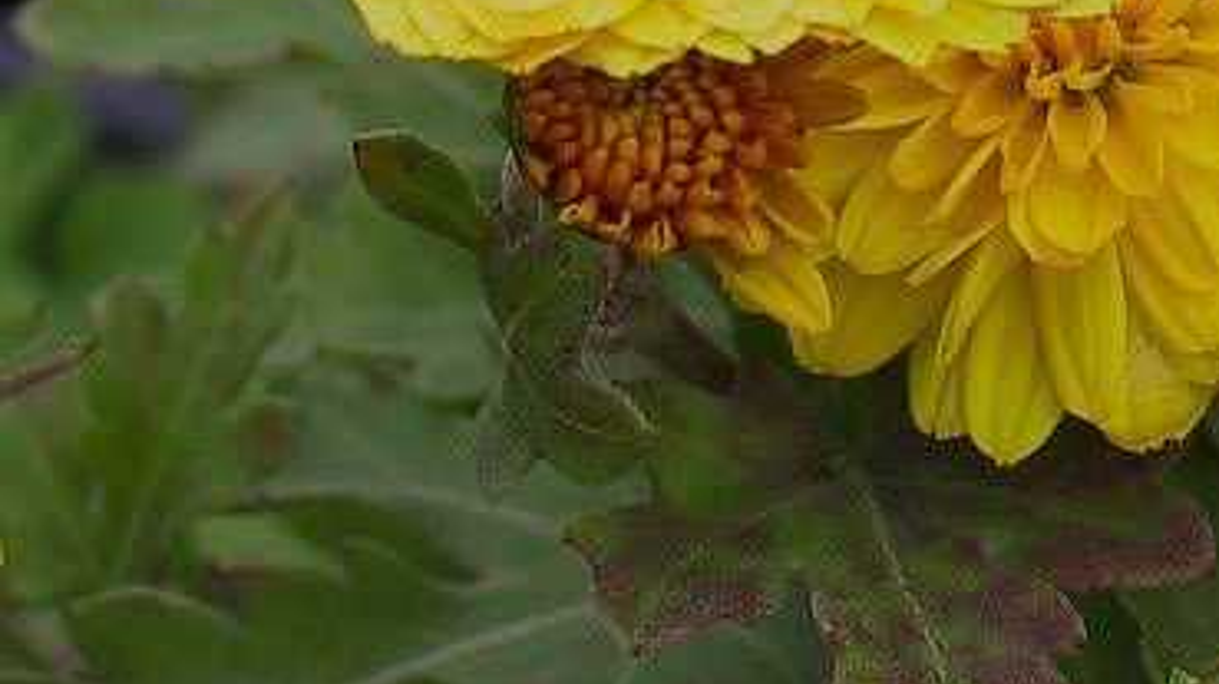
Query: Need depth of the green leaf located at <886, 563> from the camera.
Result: Around 35.3cm.
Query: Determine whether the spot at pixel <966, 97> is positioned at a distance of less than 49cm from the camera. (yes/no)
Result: Yes.
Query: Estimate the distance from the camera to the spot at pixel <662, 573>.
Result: Around 34.9cm.
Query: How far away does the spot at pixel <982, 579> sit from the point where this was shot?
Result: Around 35.1cm.
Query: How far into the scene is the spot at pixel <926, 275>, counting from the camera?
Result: Around 34.1cm.
